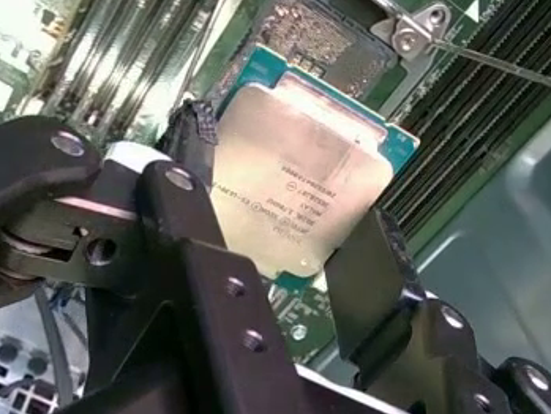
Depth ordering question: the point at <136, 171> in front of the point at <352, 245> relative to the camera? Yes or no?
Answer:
Yes
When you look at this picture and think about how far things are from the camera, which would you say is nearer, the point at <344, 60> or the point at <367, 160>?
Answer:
point at <367, 160>
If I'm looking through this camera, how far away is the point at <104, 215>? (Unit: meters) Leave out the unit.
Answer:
0.104
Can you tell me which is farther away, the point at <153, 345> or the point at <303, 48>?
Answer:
point at <303, 48>
